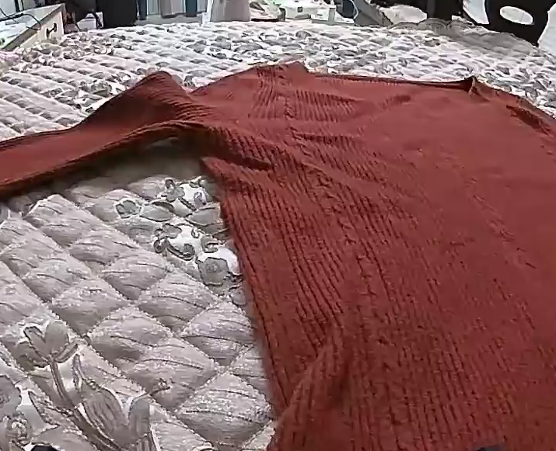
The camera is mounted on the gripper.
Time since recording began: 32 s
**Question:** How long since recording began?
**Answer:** It has been 32 seconds since recording began.

**Question:** How far does the spot at pixel (116, 300) sit from the rust-red knitted long sweater at pixel (465, 272)?
**Answer:** ~0.174 m

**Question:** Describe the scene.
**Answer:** A rust-red ribbed knit sweater lies spread out on a pale quilted cover with a grey floral pattern. One sleeve stretches out to the left. Some cluttered items are partly visible in the background.

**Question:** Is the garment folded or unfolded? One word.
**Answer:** Unfolded

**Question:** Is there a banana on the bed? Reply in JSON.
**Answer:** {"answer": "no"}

**Question:** Give the depth of the rust-red knitted long sweater at pixel (465, 272) relative to the camera.
**Answer:** ~0.232 m

**Question:** I want to know how far the spot at pixel (524, 199) is from the camera.
**Answer:** ~0.302 m

